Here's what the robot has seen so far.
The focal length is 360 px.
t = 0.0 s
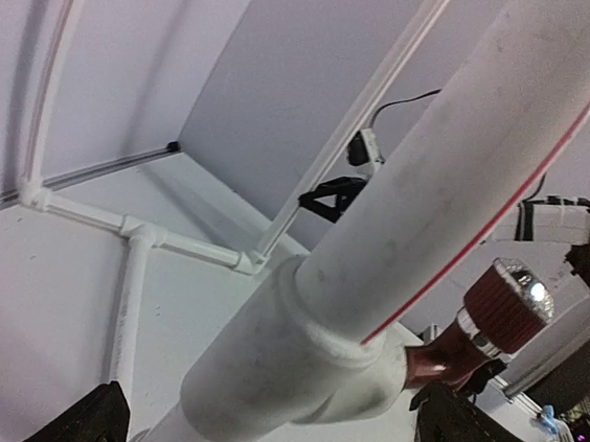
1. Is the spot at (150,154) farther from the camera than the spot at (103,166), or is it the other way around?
the spot at (150,154)
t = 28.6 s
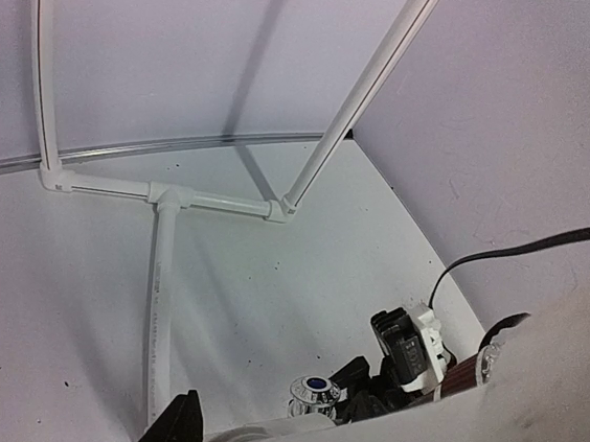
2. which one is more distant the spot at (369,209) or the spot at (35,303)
the spot at (369,209)
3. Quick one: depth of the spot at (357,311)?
55.6 centimetres
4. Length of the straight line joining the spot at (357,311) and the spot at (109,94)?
52.1 centimetres
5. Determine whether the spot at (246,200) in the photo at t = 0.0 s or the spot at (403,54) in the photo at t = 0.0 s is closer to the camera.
the spot at (403,54) in the photo at t = 0.0 s
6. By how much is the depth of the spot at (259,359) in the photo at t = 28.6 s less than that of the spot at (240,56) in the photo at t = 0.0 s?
28.8 centimetres
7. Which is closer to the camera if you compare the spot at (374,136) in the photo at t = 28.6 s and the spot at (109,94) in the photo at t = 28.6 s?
the spot at (109,94) in the photo at t = 28.6 s
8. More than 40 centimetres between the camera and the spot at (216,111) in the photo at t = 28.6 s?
yes
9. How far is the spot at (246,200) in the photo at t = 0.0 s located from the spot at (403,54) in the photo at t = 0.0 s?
50.6 centimetres
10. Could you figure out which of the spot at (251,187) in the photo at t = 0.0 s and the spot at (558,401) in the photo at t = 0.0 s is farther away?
the spot at (558,401) in the photo at t = 0.0 s
